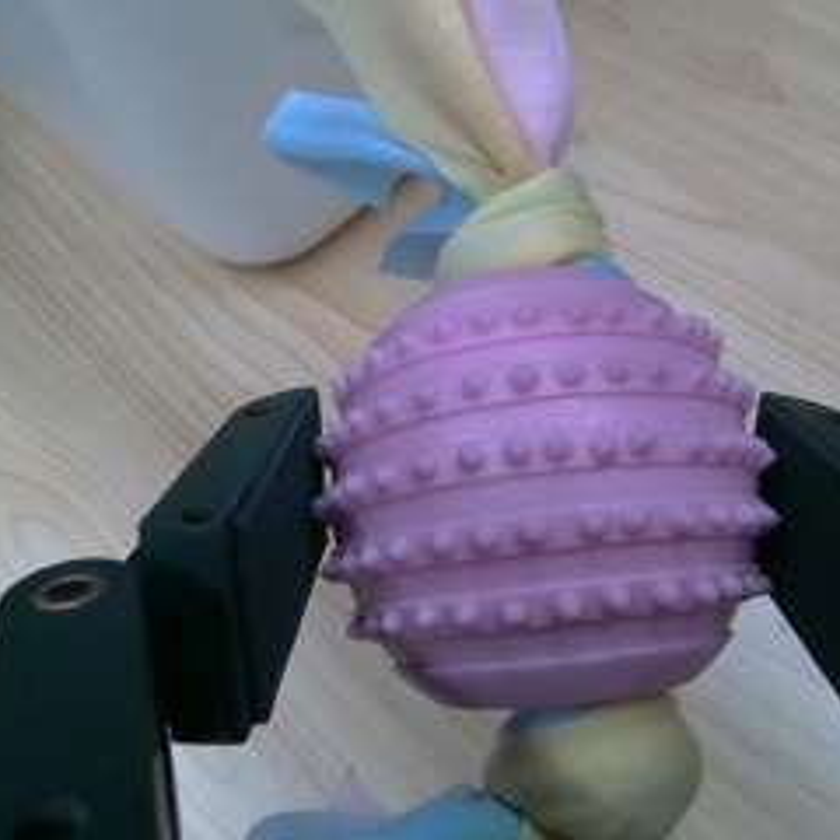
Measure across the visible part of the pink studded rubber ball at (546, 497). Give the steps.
Physical size ≈ 4.5 cm
Edge pixels: (534, 271), (558, 705)
Apparent size = √((558 − 534)² + (705 − 271)²) = 435 px
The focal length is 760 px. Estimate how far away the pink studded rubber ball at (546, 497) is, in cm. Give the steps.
Depth = focal length × physical size ÷ apparent size = 760 × 4.5 ÷ 435 = 7.9 cm
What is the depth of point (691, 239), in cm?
25.8
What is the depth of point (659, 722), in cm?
7.9
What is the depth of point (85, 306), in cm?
25.8
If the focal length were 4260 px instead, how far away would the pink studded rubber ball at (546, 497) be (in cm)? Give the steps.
Depth = focal length × physical size ÷ apparent size = 4260 × 4.5 ÷ 435 = 44.1 cm
